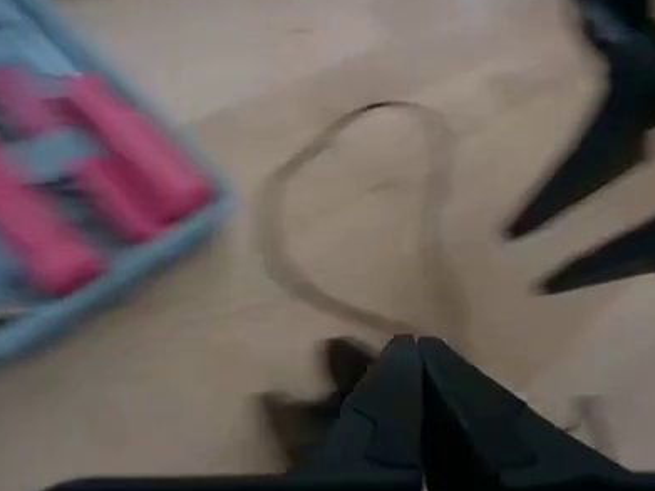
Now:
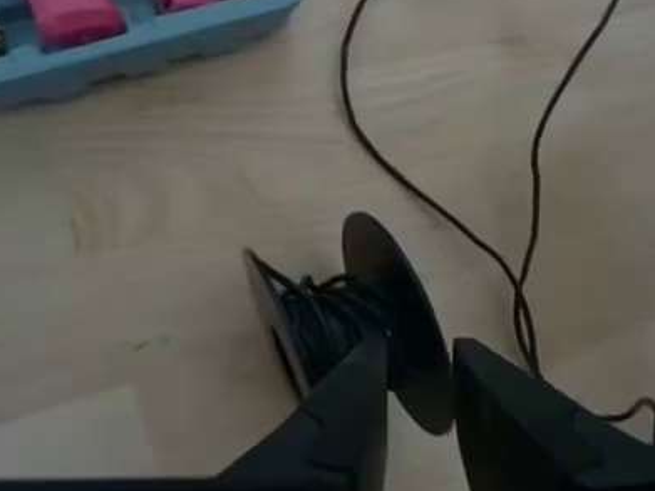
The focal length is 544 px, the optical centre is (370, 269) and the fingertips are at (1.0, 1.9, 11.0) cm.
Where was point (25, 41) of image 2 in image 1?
[36, 299]
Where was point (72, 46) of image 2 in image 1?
[73, 291]
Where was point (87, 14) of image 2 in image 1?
[78, 265]
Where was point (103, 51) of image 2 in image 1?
[99, 287]
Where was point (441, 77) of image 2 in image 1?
[346, 227]
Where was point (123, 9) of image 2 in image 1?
[102, 253]
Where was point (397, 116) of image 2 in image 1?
[326, 263]
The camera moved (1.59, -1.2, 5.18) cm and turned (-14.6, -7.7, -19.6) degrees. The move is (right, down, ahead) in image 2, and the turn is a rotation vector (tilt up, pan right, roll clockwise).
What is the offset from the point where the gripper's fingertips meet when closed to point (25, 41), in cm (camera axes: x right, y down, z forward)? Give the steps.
Match in image 1: (36, 299)
Lens distortion: small
With the camera's turn undone = (36, 299) rotated by (14.6, 7.7, 19.6) degrees = (149, 64)
Parallax in x = 149 - 25 = 124 px
Pixels from centre = 149 - 370 = -221 px
Depth = (focal length × move right - pixels from centre × move ahead) / parallax = (544 × 1.59 - (-221) × 5.18) / 124 = (864.96 - (-1144.78)) / 124 = 2009.74 / 124 = 16.2 cm
Right of the camera = (x - centre x) × depth / focal length = (25 - 370) × 16.2 / 544 = -10.3 cm
Down from the camera = (y - centre y) × depth / focal length = (41 - 269) × 16.2 / 544 = -6.8 cm
Offset = (right, down, depth) - fingertips = (-10.3, -6.8, 16.2) - (1.0, 1.9, 11.0) = (-11.3, -8.7, 5.2) cm
Would the fingertips close on that exact spot? no
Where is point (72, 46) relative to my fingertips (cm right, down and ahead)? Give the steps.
Match in image 1: (73, 291)
Lens distortion: small
With the camera's turn undone = (73, 291) rotated by (14.6, 7.7, 19.6) degrees = (183, 68)
Parallax in x = 183 - 72 = 111 px
Pixels from centre = 183 - 370 = -187 px
Depth = (focal length × move right - pixels from centre × move ahead) / parallax = (544 × 1.59 - (-187) × 5.18) / 111 = (864.96 - (-968.66)) / 111 = 1833.62 / 111 = 16.5 cm
Right of the camera = (x - centre x) × depth / focal length = (72 - 370) × 16.5 / 544 = -9.0 cm
Down from the camera = (y - centre y) × depth / focal length = (46 - 269) × 16.5 / 544 = -6.8 cm
Offset = (right, down, depth) - fingertips = (-9.0, -6.8, 16.5) - (1.0, 1.9, 11.0) = (-10.0, -8.7, 5.5) cm
Would the fingertips close on that exact spot? no
